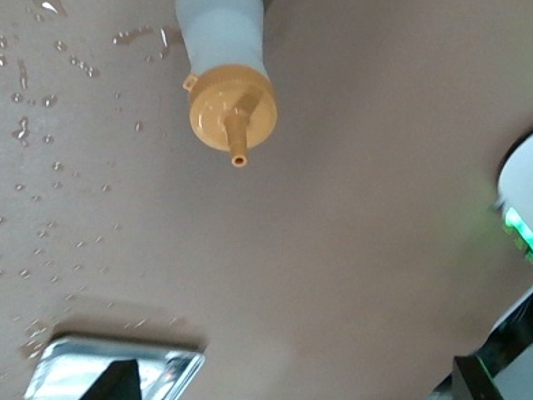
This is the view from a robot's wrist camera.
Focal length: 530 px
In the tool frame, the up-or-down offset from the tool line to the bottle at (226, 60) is eleven centimetres up.
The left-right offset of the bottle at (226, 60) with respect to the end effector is five centimetres to the left.
